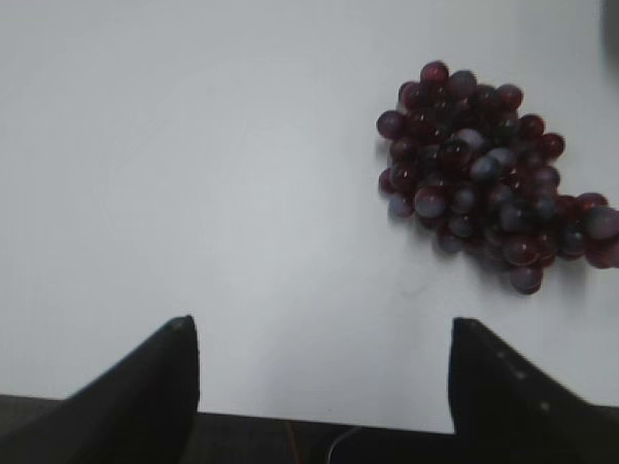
**Question:** the depth at the spot at pixel (53, 201)?
**Answer:** 38.1 cm.

**Question:** If you measured straight from the spot at pixel (175, 24) to the spot at pixel (73, 273) with a ruler, what would you get?
**Answer:** 20.8 cm.

**Question:** What's the camera's distance to the spot at pixel (611, 330)?
**Answer:** 34.3 cm.

**Question:** How far is the spot at pixel (175, 24) from where the picture was taken?
**Answer:** 40.3 cm.

**Question:** Quick one: depth of the spot at pixel (333, 137)?
**Answer:** 38.0 cm.

**Question:** What distance separates the spot at pixel (73, 273) from the camera?
**Answer:** 37.0 cm.

